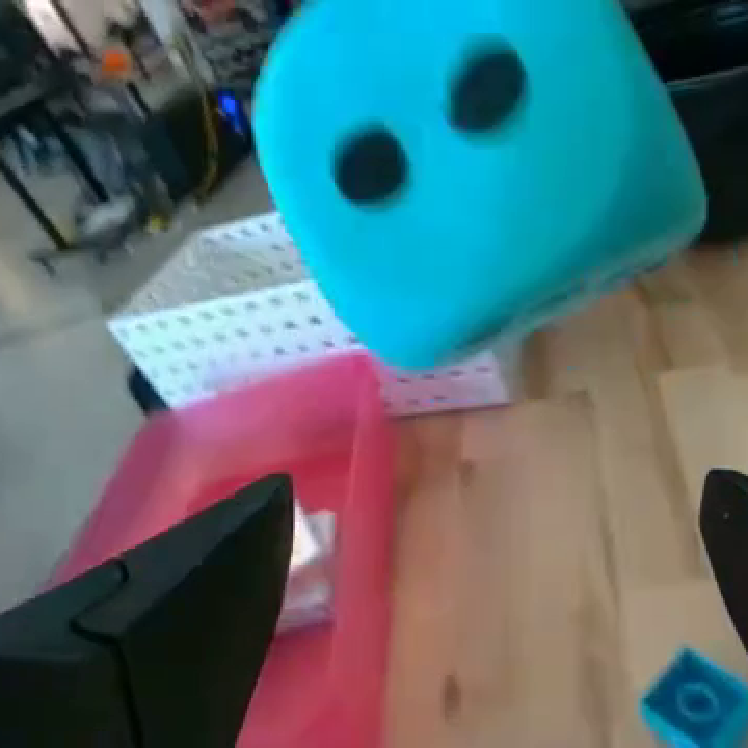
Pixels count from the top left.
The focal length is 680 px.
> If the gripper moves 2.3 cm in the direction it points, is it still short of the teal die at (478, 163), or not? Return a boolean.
true
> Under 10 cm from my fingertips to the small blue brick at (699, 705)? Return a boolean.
false
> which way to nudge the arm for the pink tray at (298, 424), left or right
left
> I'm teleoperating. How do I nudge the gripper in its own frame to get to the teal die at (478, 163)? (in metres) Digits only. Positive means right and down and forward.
[-0.003, -0.050, 0.041]
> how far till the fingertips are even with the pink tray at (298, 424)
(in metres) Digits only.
0.349
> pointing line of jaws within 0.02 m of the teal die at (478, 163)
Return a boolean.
false
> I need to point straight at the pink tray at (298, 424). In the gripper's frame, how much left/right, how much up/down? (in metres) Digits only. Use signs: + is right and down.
[-0.114, 0.141]
